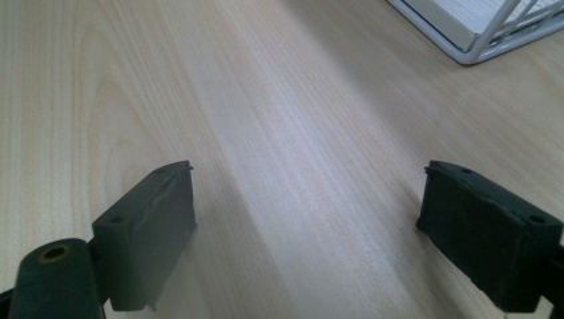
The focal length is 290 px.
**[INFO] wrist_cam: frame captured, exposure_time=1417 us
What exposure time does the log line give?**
The log line gives an exposure time of 1417 us.

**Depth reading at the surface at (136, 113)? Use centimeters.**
15.8

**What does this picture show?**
It shows a robot gripper's two dark fingers held open over a pale wooden surface, with part of a wire basket in the top right corner.

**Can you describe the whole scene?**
A pale wood-grain surface fills most of the view, with soft shadows and a light sheen across it. Two black gripper fingers come in from the lower left and lower right, with nothing between them. At the top right, part of a light grey wire-framed container with something white inside is visible.

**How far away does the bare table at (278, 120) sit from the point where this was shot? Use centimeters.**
16.0

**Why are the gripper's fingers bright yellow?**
They aren't yellow; the gripper's fingers are black.

